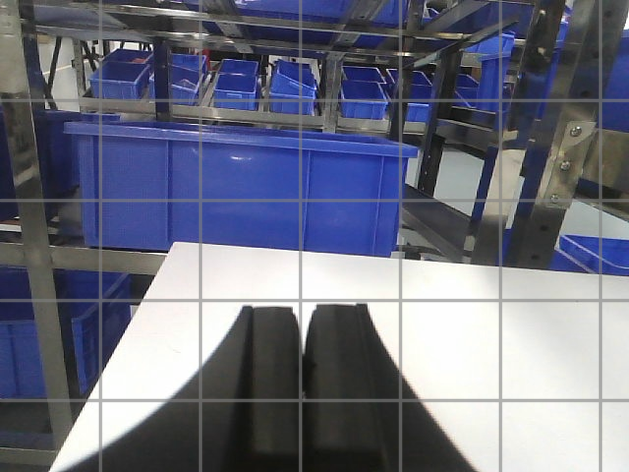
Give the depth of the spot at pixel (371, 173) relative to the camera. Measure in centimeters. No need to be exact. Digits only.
66

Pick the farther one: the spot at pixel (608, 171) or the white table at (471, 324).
spot at pixel (608, 171)

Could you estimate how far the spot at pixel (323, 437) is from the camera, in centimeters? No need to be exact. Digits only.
7

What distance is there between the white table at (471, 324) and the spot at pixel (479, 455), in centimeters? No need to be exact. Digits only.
17

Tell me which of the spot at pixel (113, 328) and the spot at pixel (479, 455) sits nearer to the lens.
spot at pixel (479, 455)

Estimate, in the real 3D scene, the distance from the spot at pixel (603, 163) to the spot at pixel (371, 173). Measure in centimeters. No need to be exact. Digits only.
30

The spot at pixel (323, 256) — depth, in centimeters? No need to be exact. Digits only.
61

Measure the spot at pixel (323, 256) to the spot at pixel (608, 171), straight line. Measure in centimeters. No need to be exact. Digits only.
39

